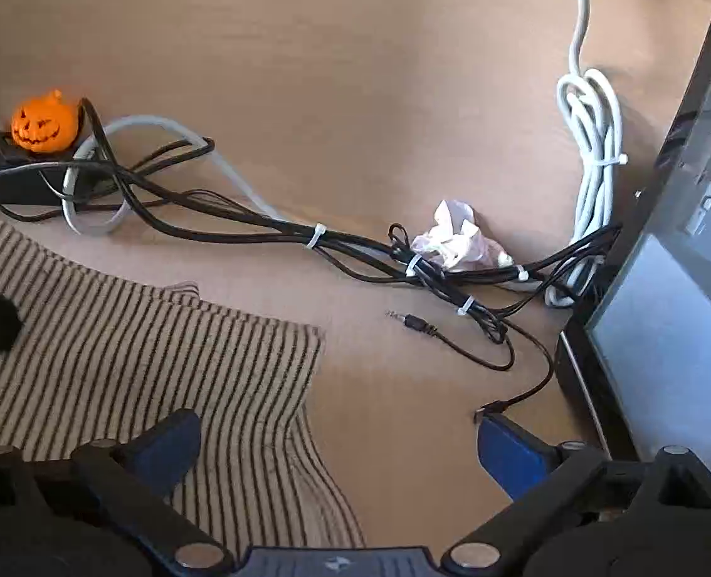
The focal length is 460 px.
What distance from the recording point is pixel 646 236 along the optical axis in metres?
0.255

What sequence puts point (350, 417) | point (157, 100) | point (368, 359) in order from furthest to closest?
point (157, 100) → point (368, 359) → point (350, 417)

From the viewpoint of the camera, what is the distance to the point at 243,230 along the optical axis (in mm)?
326

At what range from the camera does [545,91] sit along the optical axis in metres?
0.296

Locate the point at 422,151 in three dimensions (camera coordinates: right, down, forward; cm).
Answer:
(5.0, -10.1, 33.1)

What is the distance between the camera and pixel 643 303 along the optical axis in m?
0.248

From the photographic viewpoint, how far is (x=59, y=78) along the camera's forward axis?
302 mm

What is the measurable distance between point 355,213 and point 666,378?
24.9cm

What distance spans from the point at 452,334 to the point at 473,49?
19.9 cm

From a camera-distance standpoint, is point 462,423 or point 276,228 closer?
point 462,423

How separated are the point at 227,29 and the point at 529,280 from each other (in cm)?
28.8

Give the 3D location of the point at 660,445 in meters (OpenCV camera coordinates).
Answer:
(0.163, 0.081, 0.199)

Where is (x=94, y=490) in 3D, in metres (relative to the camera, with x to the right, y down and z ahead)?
(-0.044, 0.034, 0.065)

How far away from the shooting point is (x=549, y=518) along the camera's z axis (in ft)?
0.204

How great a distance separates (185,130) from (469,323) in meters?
0.242

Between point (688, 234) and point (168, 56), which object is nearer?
point (688, 234)

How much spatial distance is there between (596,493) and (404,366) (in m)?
0.209

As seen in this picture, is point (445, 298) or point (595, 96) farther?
point (445, 298)

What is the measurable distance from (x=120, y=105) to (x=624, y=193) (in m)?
0.392

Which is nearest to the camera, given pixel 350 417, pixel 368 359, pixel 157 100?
pixel 350 417

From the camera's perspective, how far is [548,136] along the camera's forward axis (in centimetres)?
31.4

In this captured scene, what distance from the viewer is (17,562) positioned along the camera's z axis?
0.042 m

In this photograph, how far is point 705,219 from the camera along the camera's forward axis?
0.251m
